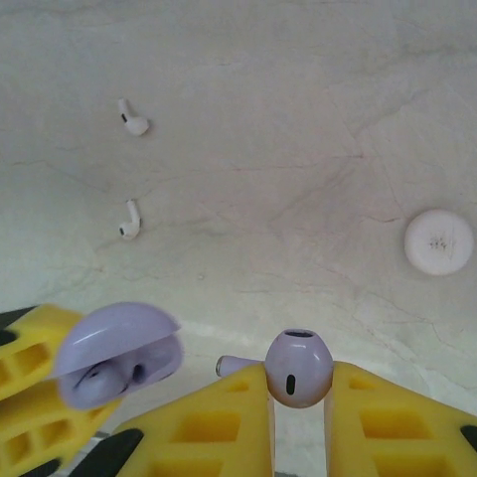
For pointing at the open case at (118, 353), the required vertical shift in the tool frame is down.
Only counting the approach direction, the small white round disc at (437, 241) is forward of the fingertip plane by 18.3 cm.
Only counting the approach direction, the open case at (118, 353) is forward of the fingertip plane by 4.5 cm.
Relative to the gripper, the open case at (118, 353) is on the left.
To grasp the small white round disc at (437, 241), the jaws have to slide right.
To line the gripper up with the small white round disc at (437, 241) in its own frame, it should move 10.2 cm right and 5.3 cm down.
